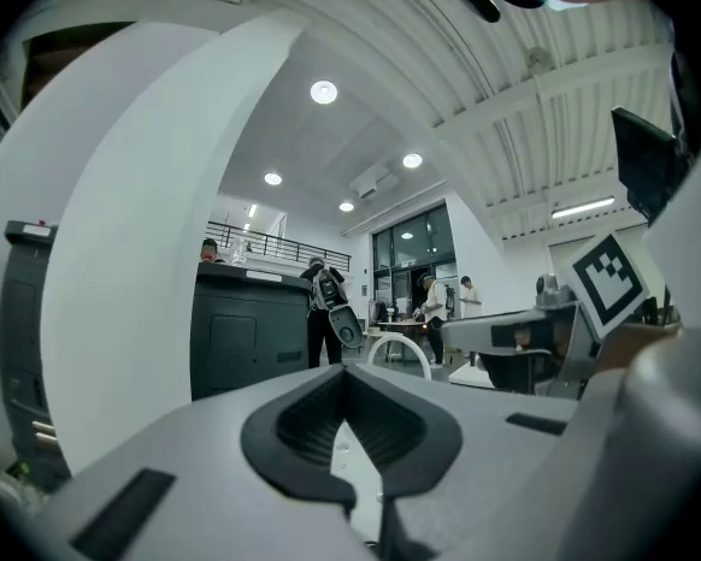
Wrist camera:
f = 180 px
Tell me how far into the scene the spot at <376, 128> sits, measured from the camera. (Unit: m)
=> 3.812 m
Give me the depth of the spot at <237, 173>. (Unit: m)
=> 4.791 m
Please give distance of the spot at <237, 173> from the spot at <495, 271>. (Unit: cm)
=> 800.2 cm
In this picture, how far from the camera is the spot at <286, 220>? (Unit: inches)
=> 255.9 in
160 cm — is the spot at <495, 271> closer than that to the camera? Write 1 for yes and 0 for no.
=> 0
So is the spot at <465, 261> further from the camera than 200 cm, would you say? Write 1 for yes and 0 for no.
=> 1
